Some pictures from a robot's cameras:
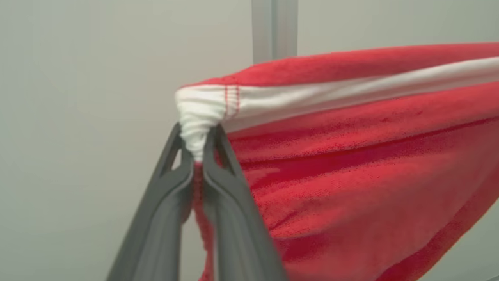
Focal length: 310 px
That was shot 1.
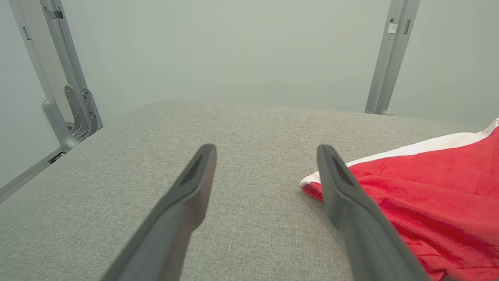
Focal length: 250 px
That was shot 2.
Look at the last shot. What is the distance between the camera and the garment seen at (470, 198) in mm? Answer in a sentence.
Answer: The depth is 217 millimeters.
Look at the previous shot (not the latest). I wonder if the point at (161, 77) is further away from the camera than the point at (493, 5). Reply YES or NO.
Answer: NO
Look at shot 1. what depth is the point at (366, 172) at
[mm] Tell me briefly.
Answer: Somewhere near 150 millimeters.
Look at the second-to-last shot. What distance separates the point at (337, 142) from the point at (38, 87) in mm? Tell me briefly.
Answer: Approximately 316 millimeters.
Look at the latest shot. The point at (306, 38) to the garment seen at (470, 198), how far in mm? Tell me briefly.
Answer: Estimated: 577 millimeters.
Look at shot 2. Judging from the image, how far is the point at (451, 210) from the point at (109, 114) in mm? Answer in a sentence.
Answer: I'd say 1042 millimeters.
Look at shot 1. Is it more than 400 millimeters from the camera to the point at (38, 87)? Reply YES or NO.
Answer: NO
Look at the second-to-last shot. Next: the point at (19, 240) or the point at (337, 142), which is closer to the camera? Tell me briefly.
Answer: The point at (337, 142), I think.
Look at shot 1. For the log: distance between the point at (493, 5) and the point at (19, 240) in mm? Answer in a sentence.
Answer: It's about 762 millimeters.
